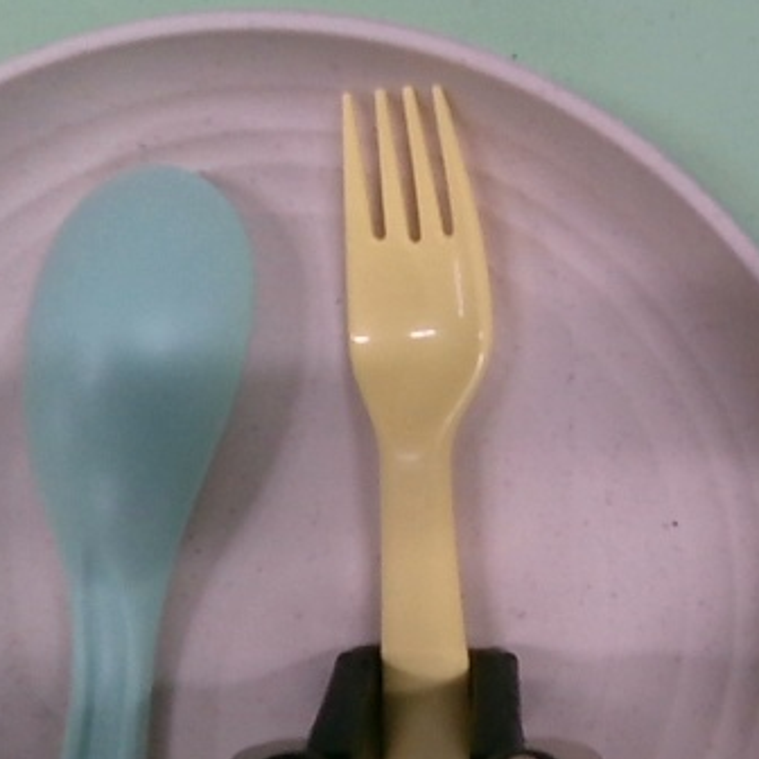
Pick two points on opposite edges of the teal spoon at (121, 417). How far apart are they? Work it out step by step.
Physical span ≈ 9.1 cm
Edge pixels: (70, 672), (171, 169)
Span in pixels = sqrt((171 - 70)^2 + (672 - 169)^2) = 513 px
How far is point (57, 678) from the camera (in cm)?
16.1
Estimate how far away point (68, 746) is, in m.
0.16
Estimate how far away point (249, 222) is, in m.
0.15
